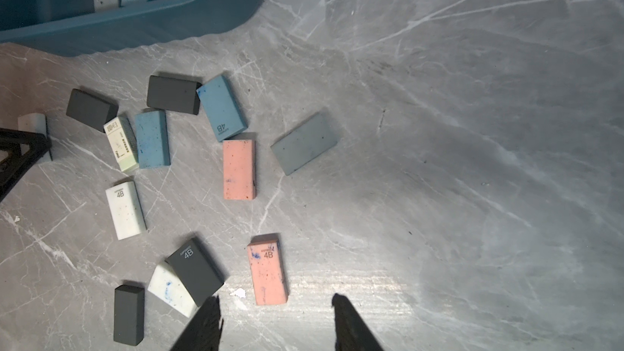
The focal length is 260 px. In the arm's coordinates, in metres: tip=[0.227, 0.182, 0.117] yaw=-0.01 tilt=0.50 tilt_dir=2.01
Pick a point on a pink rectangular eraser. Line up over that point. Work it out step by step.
Pink rectangular eraser: pixel (266, 270)
Going straight down, the gripper lands at: (310, 233)
Error right in the picture ≈ -0.033 m
Error up in the picture ≈ -0.026 m
Picture right, in the arm's axes = (cos(yaw), sin(yaw)) = (cos(-0.01), sin(-0.01)) = (1.000, -0.010)
Picture up, in the arm's axes = (-sin(yaw), cos(yaw)) = (0.010, 1.000)
Move = error right · picture right + error up · picture up = -0.033 · (1.000, -0.010) + (-0.026) · (0.010, 1.000) = (-0.033, -0.026) m
New position = tip + move = (0.227, 0.182) + (-0.033, -0.026) = (0.194, 0.156) m
Distance to move = √((-0.033)² + (-0.026)²) = 0.042 m
Lined up already (within 0.02 m)? 0.042 ≥ 0.02, so no
